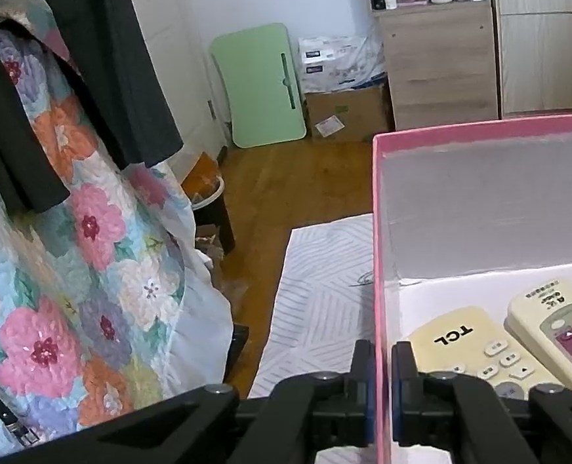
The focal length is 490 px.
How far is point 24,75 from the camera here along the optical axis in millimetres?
802

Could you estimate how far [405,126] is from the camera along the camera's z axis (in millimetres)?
2056

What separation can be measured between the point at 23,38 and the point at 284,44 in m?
1.586

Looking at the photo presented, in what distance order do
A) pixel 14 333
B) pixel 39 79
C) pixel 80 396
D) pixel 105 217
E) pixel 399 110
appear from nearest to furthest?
1. pixel 14 333
2. pixel 80 396
3. pixel 39 79
4. pixel 105 217
5. pixel 399 110

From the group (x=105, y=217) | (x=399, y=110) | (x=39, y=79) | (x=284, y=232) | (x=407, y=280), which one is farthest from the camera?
(x=399, y=110)

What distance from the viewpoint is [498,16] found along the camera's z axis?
1.670 m

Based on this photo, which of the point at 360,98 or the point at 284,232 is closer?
the point at 284,232

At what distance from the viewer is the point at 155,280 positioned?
1037mm

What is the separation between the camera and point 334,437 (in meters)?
0.091

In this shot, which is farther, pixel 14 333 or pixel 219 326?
pixel 219 326

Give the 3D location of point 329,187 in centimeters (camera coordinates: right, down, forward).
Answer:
(17.5, -18.3, 198.8)

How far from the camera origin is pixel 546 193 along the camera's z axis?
0.894 ft

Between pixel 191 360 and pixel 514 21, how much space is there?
168.3 cm

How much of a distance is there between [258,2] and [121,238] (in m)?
1.598

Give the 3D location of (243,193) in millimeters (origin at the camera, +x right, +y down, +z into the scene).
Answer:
(-189, -166, 2128)

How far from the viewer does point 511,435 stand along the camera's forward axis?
2.65 inches

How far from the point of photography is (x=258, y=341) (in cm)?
134.7

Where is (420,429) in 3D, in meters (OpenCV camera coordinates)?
(0.025, 0.039, 0.088)

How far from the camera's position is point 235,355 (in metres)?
1.282

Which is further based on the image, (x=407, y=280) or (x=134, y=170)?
(x=134, y=170)

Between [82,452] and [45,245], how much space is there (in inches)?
33.48

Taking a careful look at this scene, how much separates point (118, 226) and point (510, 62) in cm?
162.5

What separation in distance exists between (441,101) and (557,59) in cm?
53.8
